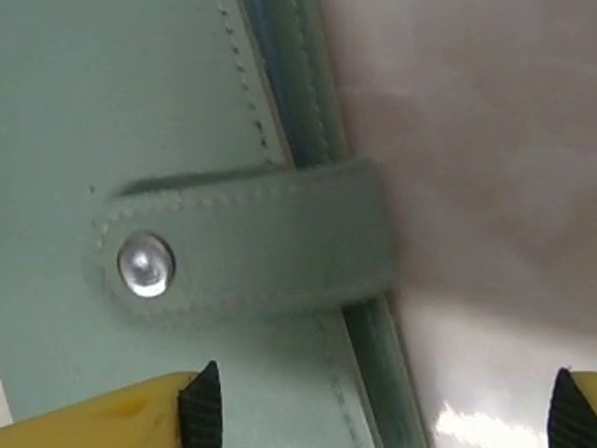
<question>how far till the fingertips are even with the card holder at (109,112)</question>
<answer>Around 0.037m forward.</answer>
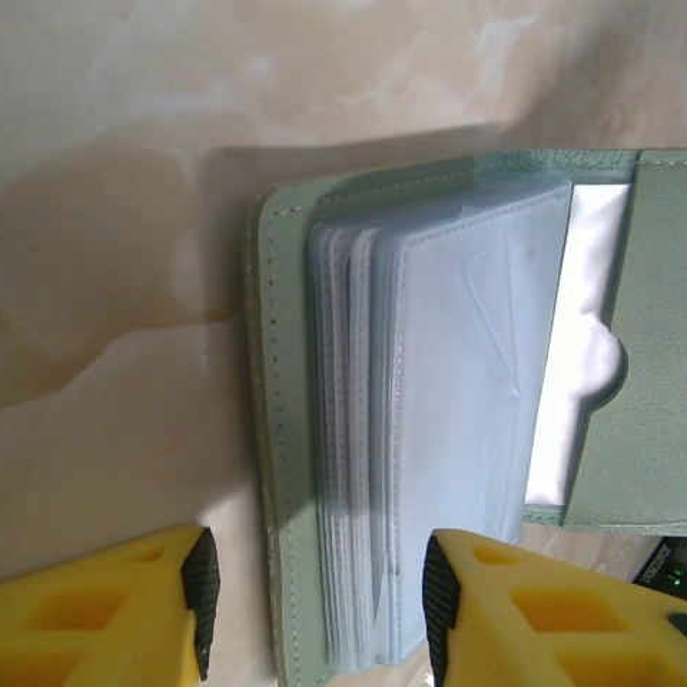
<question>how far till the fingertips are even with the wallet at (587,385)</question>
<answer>Around 0.044m forward.</answer>
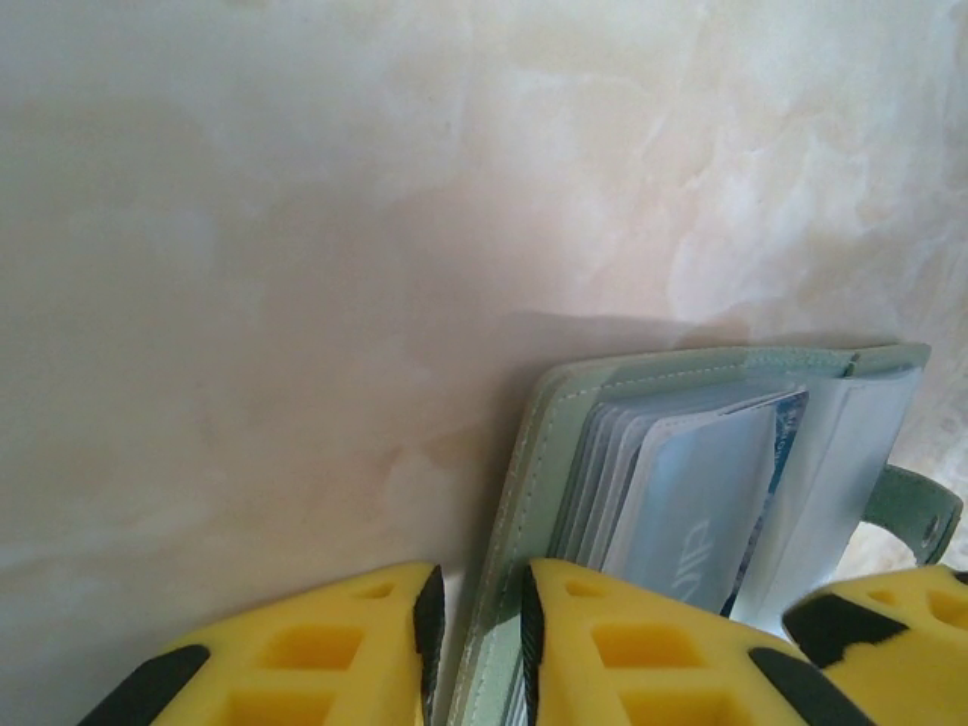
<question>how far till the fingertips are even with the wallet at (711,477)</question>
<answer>Around 0.026m forward.</answer>
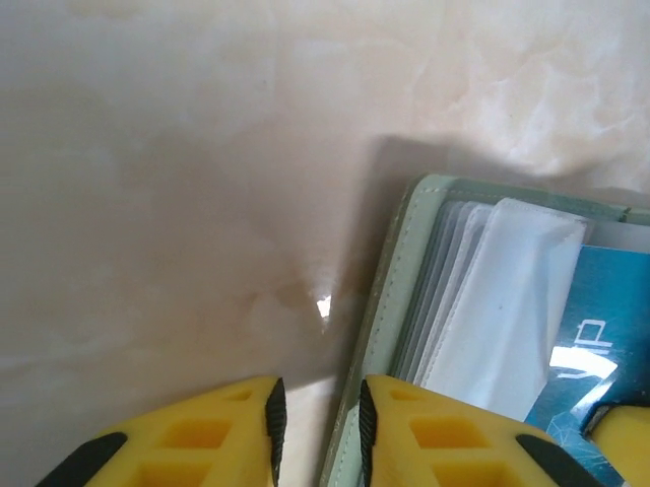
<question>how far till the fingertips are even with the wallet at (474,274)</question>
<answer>Around 0.014m forward.</answer>
